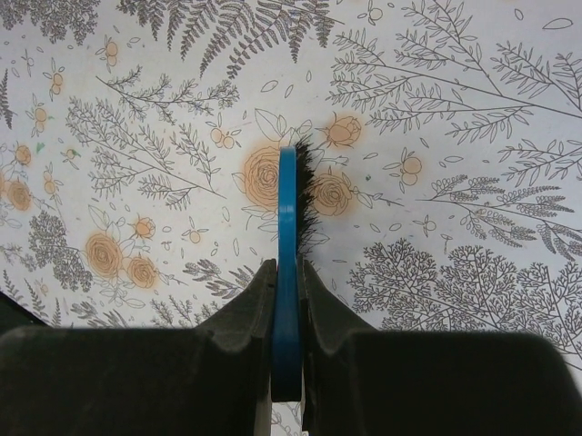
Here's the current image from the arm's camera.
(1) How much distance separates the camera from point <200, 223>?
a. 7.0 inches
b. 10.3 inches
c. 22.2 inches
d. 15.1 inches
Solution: b. 10.3 inches
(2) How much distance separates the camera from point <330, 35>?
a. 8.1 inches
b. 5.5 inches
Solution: a. 8.1 inches
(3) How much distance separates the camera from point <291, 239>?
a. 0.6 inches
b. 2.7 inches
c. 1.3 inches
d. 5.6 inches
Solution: d. 5.6 inches
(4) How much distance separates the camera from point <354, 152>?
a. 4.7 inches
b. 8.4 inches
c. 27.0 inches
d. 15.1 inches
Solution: b. 8.4 inches
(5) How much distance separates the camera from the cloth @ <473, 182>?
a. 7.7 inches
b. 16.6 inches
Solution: a. 7.7 inches
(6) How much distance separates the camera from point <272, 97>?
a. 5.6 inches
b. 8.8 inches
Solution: b. 8.8 inches
